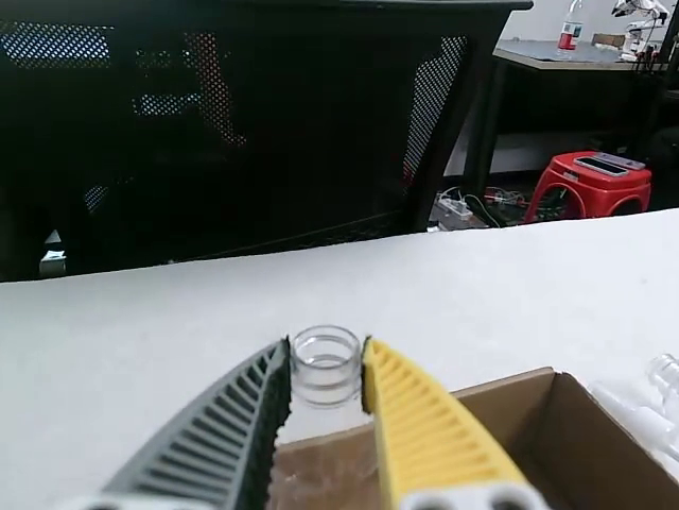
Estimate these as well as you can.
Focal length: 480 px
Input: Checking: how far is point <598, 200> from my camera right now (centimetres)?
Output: ~158.2 cm
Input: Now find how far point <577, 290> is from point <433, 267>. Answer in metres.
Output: ~0.119 m
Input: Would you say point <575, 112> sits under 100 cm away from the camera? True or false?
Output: false
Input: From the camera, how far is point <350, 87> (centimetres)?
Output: ~53.5 cm
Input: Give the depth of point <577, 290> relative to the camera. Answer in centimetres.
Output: ~39.6 cm
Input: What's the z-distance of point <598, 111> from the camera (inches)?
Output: ~80.7 in
